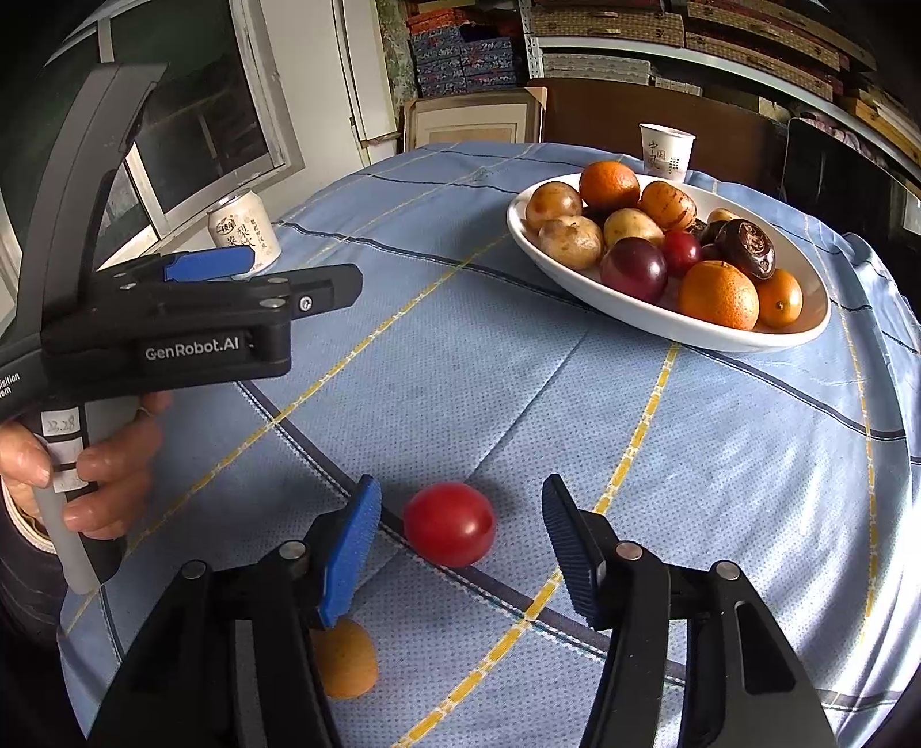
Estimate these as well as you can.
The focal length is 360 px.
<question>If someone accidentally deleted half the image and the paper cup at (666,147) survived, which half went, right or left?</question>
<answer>Left</answer>
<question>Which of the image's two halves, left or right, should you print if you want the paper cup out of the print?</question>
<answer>Left</answer>
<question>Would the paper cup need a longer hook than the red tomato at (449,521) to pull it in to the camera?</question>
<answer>Yes</answer>
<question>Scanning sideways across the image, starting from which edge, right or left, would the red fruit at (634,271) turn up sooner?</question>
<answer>Right</answer>
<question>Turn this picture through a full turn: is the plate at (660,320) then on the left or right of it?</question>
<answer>Right</answer>
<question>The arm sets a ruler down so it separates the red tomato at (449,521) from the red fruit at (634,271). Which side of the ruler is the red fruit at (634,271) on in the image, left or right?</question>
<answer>Right</answer>
